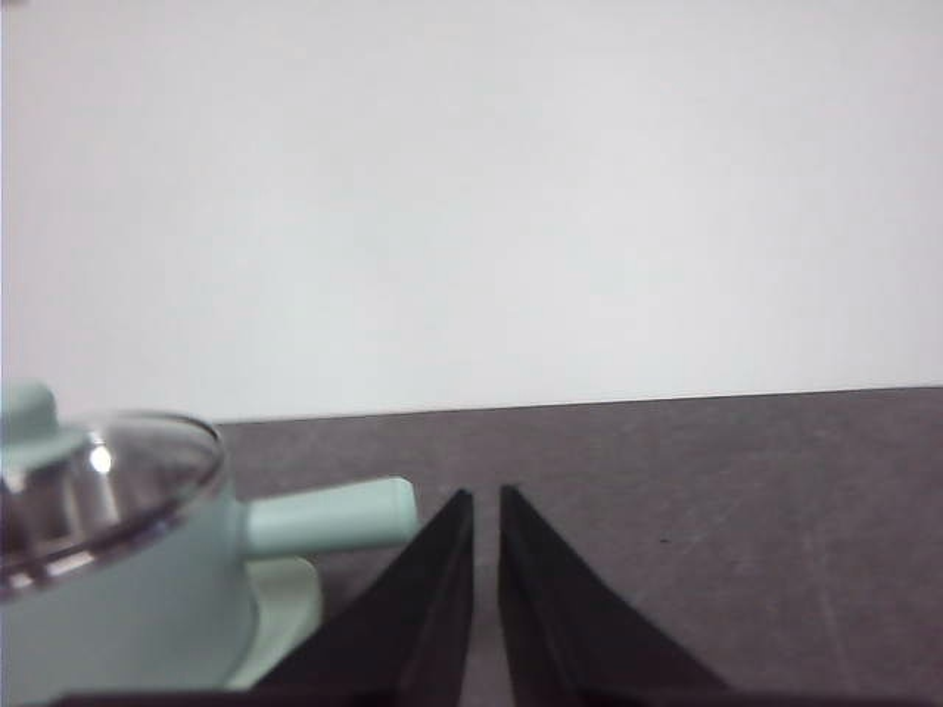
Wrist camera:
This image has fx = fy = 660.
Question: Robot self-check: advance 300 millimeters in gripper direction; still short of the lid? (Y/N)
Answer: N

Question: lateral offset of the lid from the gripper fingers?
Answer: left: 180 millimeters

